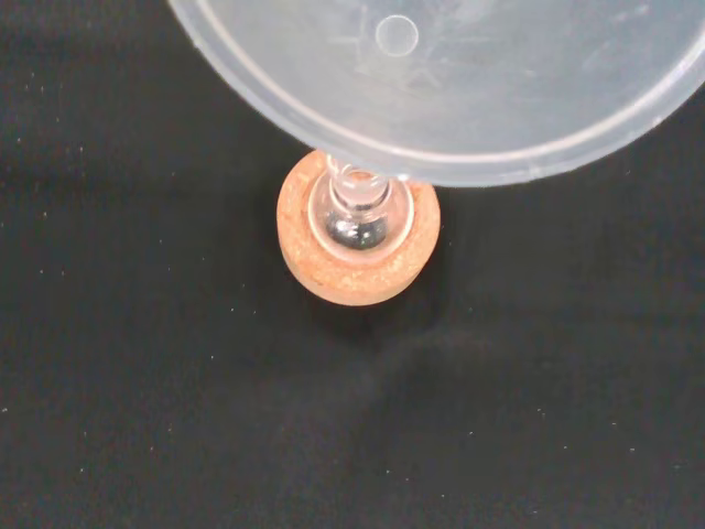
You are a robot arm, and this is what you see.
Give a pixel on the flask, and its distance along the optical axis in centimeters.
[359, 215], 29.1 centimeters

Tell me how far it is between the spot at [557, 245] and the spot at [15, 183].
27.7 centimeters.

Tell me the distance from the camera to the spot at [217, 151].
35.2 centimeters.

